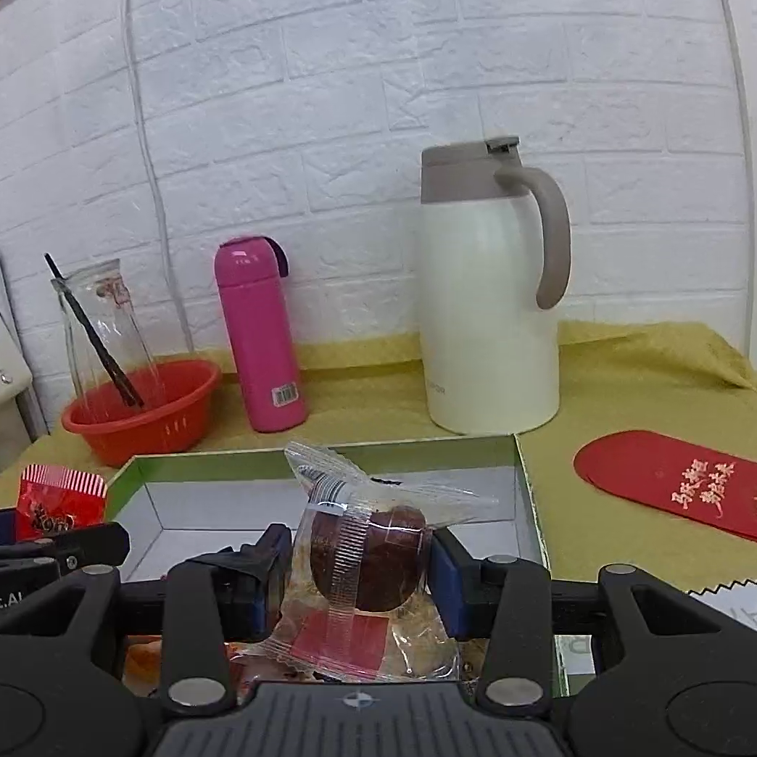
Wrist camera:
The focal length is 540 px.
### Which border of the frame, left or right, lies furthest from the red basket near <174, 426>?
right

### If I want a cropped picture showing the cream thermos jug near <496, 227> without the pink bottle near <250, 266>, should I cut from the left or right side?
left

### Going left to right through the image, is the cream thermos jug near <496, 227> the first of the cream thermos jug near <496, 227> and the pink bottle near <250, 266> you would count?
no

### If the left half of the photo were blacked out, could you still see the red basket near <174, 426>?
no

